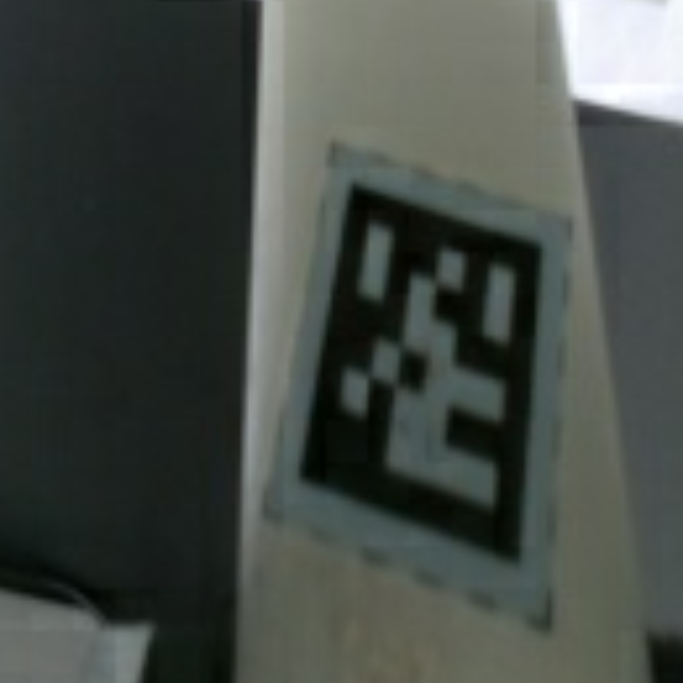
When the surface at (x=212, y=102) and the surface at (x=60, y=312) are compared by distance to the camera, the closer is the surface at (x=212, y=102).
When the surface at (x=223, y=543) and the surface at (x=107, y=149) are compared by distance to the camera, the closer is the surface at (x=107, y=149).
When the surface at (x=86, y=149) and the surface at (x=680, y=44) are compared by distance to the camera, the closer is the surface at (x=680, y=44).
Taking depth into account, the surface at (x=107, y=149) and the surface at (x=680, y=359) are 19.8cm apart.
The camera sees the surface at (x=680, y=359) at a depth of 29.1cm.
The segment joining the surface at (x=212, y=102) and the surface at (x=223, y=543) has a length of 16.2cm.
